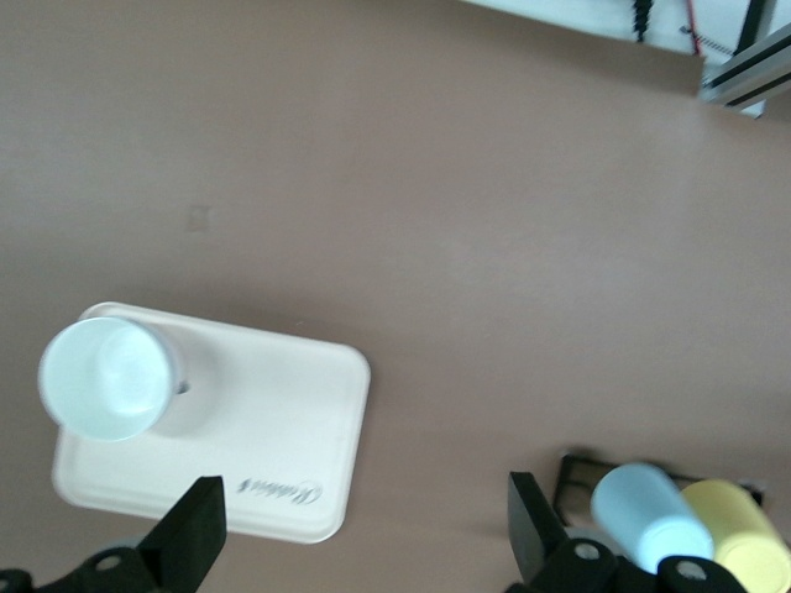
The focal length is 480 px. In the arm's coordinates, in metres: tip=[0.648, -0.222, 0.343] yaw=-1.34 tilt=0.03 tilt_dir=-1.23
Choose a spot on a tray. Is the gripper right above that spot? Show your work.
Tray: at (297, 408)
Going straight down, the gripper lands at: (381, 331)
Offset right in the image ≈ -0.093 m
Offset up in the image ≈ -0.081 m
Image right, in the arm's axes = (cos(yaw), sin(yaw)) = (cos(-1.34), sin(-1.34)) = (0.229, -0.973)
Image up, in the arm's axes = (-sin(yaw), cos(yaw)) = (0.973, 0.229)
Move = offset right × image right + offset up × image up = -0.093 × (0.229, -0.973) + (-0.081) × (0.973, 0.229) = (-0.100, 0.072) m
New position = tip + move = (0.648, -0.222) + (-0.100, 0.072) = (0.548, -0.150) m
Distance to move = √((-0.100)² + 0.072²) = 0.123 m
Lined up (within 0.02 m)? 0.123 ≥ 0.02, so no
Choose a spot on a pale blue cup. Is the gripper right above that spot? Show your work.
Pale blue cup: at (105, 377)
Going straight down, the gripper lands at: (381, 331)
Offset right in the image ≈ -0.288 m
Offset up in the image ≈ -0.039 m
Image right, in the arm's axes = (cos(yaw), sin(yaw)) = (cos(-1.34), sin(-1.34)) = (0.229, -0.973)
Image up, in the arm's axes = (-sin(yaw), cos(yaw)) = (0.973, 0.229)
Move = offset right × image right + offset up × image up = -0.288 × (0.229, -0.973) + (-0.039) × (0.973, 0.229) = (-0.104, 0.271) m
New position = tip + move = (0.648, -0.222) + (-0.104, 0.271) = (0.544, 0.049) m
Distance to move = √((-0.104)² + 0.271²) = 0.290 m
Lined up (within 0.02 m)? 0.290 ≥ 0.02, so no
